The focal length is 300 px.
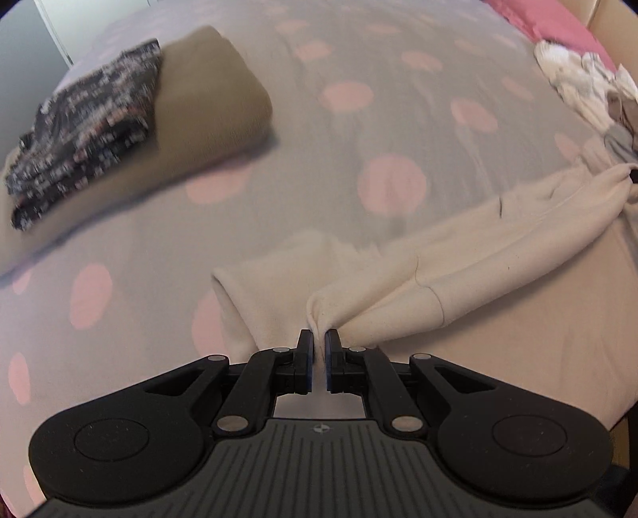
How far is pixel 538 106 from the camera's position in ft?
1.141

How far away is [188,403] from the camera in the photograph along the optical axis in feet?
0.212

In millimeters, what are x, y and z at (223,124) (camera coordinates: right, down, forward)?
(-94, -137, 253)

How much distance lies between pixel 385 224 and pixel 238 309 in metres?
0.144

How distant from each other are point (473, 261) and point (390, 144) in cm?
16.6

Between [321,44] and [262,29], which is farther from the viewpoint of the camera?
[262,29]

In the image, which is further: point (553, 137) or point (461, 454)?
point (553, 137)

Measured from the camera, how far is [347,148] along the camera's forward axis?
0.958 ft

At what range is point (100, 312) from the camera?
23.4cm

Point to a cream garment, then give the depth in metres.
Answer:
[459,263], 0.197 metres

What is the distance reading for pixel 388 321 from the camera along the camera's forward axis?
170mm

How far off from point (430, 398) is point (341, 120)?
0.312 meters

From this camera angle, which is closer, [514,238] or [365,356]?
[365,356]

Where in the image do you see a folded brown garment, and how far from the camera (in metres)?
[211, 104], 0.253 metres

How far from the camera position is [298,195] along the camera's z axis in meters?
0.271

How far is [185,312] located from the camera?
23.2cm

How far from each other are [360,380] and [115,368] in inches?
9.47

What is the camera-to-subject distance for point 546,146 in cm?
30.6

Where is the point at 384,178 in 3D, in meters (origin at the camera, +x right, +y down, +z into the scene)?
(0.061, -0.086, 0.276)
